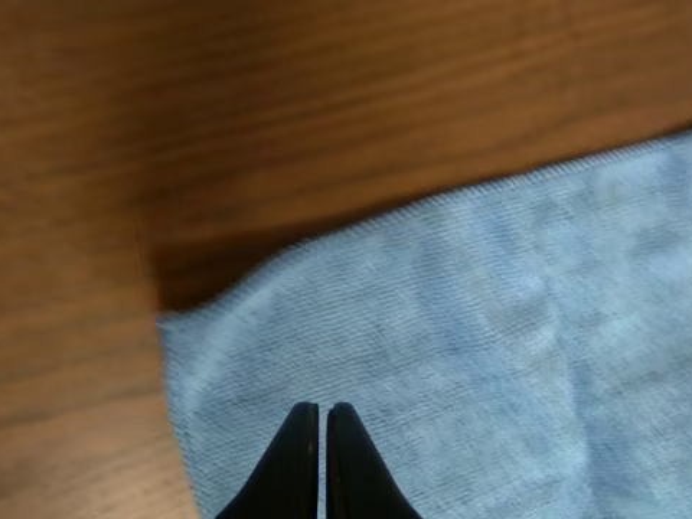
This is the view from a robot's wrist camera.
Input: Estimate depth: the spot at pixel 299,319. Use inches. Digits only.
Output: 6.5
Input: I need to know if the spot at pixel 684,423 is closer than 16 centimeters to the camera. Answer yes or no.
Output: no
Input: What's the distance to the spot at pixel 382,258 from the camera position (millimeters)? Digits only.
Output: 172
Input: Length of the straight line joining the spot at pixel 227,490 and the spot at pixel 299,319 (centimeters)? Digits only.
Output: 6.5
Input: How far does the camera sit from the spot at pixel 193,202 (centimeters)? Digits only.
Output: 15.5
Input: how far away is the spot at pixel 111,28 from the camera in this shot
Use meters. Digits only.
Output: 0.146
